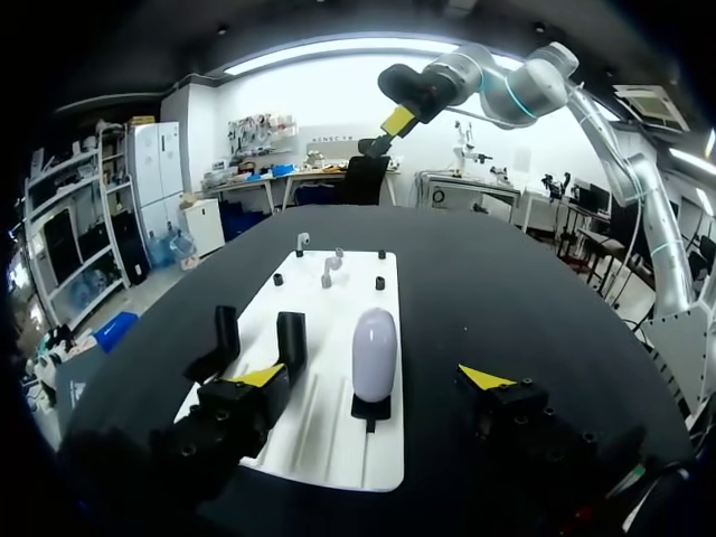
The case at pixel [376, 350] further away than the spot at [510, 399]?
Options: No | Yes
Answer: Yes
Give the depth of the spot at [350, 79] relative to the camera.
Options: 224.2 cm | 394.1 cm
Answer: 224.2 cm
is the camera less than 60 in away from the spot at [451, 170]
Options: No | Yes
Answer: No
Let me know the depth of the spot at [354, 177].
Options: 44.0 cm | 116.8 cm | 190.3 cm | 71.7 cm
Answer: 190.3 cm
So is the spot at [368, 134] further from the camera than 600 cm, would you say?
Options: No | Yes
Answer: No
